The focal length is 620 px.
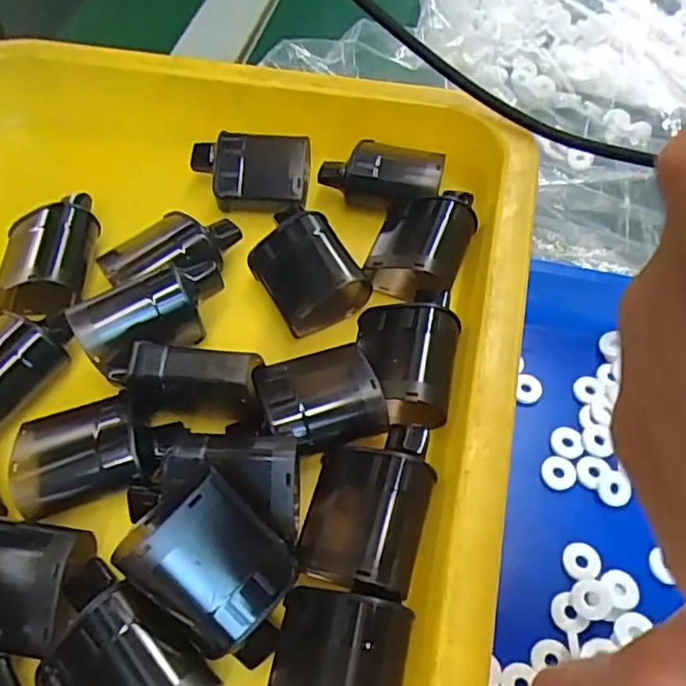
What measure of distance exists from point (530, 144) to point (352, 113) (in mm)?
84

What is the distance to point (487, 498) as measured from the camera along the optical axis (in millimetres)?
186

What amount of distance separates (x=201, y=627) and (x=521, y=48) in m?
0.371

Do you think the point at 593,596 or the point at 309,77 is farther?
the point at 309,77

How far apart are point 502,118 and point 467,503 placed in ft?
0.572

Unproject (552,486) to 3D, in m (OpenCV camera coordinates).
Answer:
(0.084, 0.057, 0.250)

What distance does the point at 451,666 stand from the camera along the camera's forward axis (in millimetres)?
163

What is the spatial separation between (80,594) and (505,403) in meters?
0.144

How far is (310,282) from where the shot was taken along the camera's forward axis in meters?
0.247

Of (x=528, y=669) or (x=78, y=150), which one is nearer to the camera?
(x=528, y=669)

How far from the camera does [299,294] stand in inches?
9.73

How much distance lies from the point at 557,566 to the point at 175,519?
14.4 centimetres

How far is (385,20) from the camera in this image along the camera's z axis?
0.281m

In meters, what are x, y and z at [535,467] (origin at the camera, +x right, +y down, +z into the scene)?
(0.078, 0.051, 0.254)

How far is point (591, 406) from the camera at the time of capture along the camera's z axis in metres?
0.267

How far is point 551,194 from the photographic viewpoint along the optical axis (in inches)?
12.92

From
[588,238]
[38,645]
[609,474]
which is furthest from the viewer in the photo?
[588,238]

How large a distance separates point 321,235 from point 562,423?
12.8cm

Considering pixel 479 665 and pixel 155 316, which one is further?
pixel 155 316

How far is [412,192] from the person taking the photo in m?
0.278

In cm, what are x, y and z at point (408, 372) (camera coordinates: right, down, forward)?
(2.3, 1.0, 22.0)

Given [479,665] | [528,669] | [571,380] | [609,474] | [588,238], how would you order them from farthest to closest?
[588,238]
[571,380]
[609,474]
[528,669]
[479,665]

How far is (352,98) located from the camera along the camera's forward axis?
11.47 inches
